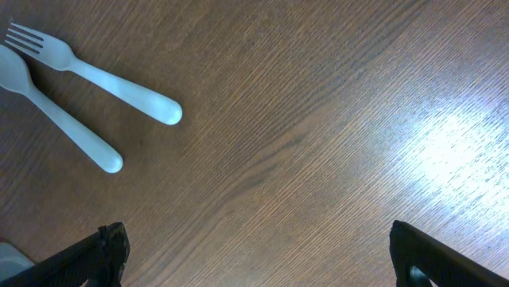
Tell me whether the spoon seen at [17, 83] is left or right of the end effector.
For the spoon seen at [17, 83], it's left.
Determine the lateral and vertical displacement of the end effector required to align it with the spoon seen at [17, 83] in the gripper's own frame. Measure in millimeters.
The gripper should go 212 millimeters to the left and 24 millimeters up.
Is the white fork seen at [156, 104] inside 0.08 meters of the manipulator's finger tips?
No
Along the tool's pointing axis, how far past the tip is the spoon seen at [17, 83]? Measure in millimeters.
Something like 157 millimeters.
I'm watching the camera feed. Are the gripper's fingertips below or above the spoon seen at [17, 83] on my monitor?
In the frame, the gripper's fingertips are below the spoon seen at [17, 83].
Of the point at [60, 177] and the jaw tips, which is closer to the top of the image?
The point at [60, 177] is nearer the top of the image than the jaw tips.
